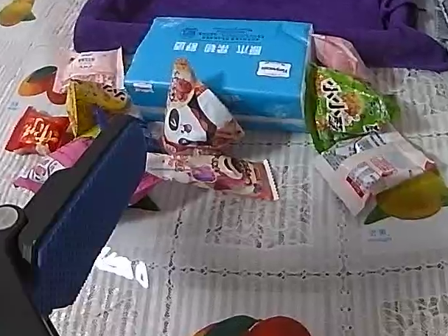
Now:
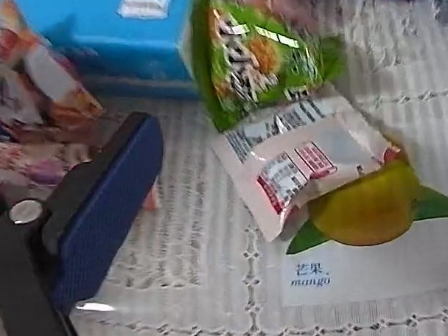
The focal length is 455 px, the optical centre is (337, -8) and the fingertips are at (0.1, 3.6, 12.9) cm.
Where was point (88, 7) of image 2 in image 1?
[231, 68]
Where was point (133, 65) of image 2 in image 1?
[264, 107]
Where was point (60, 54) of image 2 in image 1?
[219, 98]
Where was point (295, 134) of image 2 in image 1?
[369, 152]
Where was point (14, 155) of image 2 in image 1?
[180, 162]
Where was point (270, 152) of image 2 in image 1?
[354, 163]
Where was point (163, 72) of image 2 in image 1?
[284, 112]
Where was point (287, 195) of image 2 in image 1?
[367, 186]
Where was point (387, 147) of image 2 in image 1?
[427, 160]
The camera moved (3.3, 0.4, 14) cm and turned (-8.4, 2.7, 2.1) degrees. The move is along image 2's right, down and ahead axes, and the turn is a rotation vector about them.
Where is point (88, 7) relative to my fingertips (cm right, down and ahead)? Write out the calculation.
In image 1: (231, 68)
Lens distortion: too large to triangulate
Depth by eye ≈ 21.7 cm
Right of the camera ≈ -13.4 cm
Down from the camera ≈ 0.8 cm
Offset = (right, down, depth) - fingertips = (-13.4, 0.8, 21.7) - (0.1, 3.6, 12.9) = (-13.5, -2.8, 8.8) cm
Is that point where the fingertips would close? no
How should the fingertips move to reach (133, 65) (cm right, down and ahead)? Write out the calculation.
In image 1: (264, 107)
Lens distortion: too large to triangulate
Depth by eye ≈ 21.7 cm
Right of the camera ≈ -10.6 cm
Down from the camera ≈ 3.8 cm
Offset = (right, down, depth) - fingertips = (-10.6, 3.8, 21.7) - (0.1, 3.6, 12.9) = (-10.7, 0.2, 8.8) cm
Is that point where the fingertips would close? no
